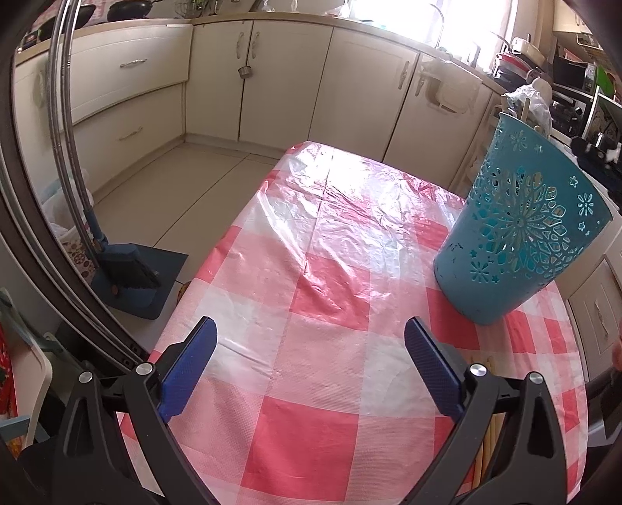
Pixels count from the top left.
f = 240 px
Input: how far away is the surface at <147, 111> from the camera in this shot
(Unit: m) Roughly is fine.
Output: approx. 0.79 meters
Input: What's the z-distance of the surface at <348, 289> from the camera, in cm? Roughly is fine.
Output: approx. 18 centimeters
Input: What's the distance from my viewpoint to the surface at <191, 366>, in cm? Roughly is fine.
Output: approx. 8 centimeters
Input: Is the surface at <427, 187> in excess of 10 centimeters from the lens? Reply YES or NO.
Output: YES
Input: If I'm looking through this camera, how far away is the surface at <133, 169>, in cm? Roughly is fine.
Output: approx. 90 centimeters
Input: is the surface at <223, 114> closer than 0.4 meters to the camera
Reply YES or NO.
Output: NO
